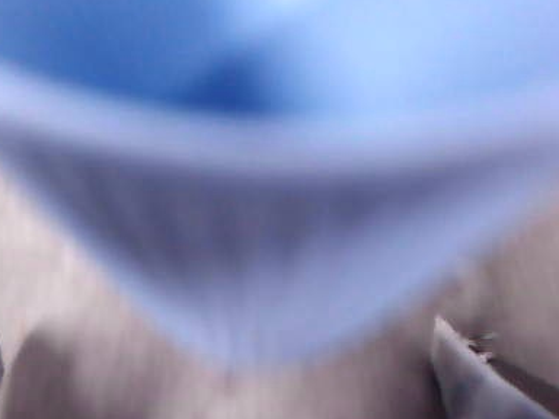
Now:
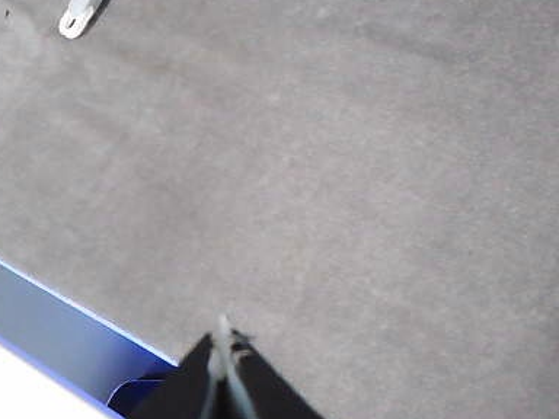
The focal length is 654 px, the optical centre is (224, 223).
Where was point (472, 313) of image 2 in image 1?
out of view
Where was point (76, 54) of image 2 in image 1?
out of view
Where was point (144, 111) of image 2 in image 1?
out of view
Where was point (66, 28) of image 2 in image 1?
out of view
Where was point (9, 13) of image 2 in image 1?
out of view
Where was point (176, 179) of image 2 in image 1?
out of view
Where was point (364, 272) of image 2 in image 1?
out of view
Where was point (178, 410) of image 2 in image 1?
on the gripper
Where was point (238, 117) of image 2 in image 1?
out of view
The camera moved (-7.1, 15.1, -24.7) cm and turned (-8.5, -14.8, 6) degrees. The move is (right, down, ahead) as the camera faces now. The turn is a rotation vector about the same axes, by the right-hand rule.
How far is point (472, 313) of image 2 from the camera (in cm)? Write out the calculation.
In image 1: out of view, so can't triangulate
Depth by eye ≈ 32.0 cm
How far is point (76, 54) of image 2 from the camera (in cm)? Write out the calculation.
In image 1: out of view, so can't triangulate
Depth by eye ≈ 44.2 cm
